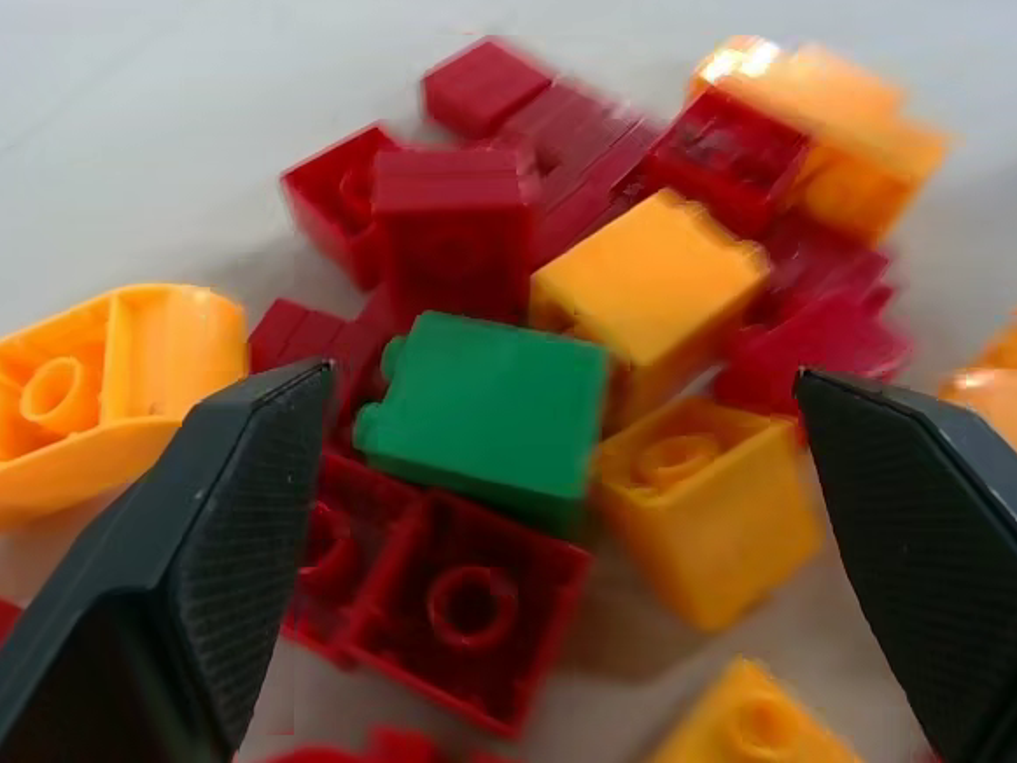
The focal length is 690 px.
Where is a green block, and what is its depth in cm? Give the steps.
Location: (489, 413)
Opposite edges: (389, 392), (594, 444)
Size in pixels = √((594 - 389)² + (444 - 392)²) = 211 px
True size ≈ 3.6 cm
Depth = focal length × true size / size in pixels = 690 × 3.6 / 211 = 11.8 cm
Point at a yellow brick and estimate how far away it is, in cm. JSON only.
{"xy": [746, 720], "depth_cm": 10.4}
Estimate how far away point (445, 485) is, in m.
0.117
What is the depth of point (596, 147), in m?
0.180
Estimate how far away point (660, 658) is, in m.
0.122
